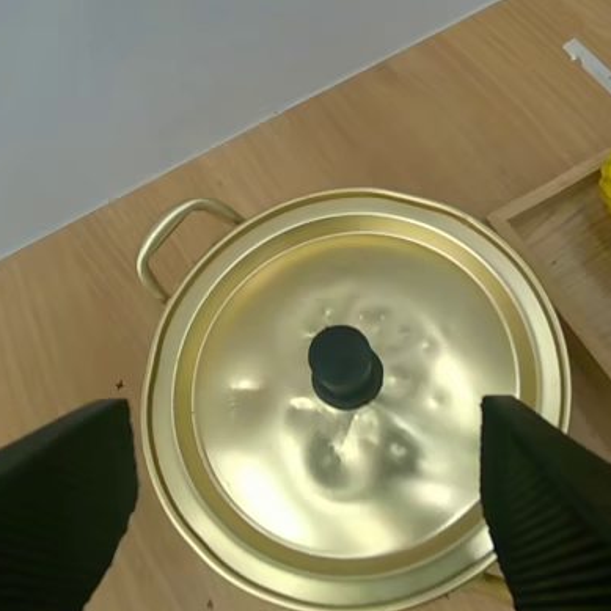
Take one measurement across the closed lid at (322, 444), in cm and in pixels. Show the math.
Actual size ≈ 16.9 cm
Edges: (243, 589), (454, 209)
Apparent size = √((454 − 243)² + (589 − 209)²) = 435 px
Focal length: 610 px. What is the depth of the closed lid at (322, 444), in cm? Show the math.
Distance from the camera = focal length × actual size / apparent size = 610 × 16.9 / 435 = 23.7 cm
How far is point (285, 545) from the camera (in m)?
0.22
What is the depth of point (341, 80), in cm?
40.6
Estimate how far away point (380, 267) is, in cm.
26.4
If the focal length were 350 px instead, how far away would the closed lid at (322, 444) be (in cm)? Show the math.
Distance from the camera = focal length × actual size / apparent size = 350 × 16.9 / 435 = 13.6 cm
